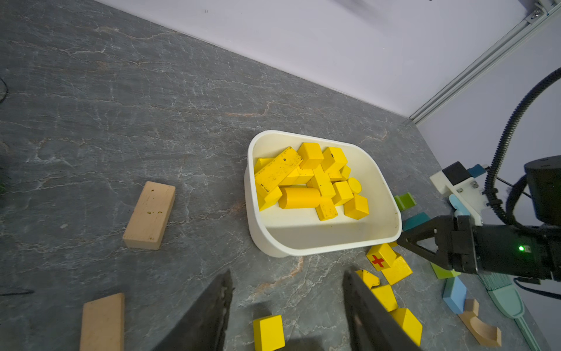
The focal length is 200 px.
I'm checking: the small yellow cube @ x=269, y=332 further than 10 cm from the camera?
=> yes
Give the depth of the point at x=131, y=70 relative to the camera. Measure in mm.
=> 312 mm
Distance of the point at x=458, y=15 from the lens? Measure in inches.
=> 21 in
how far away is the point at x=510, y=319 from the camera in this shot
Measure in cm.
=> 41 cm
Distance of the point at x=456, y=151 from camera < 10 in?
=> no
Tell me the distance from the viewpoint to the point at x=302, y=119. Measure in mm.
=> 449 mm
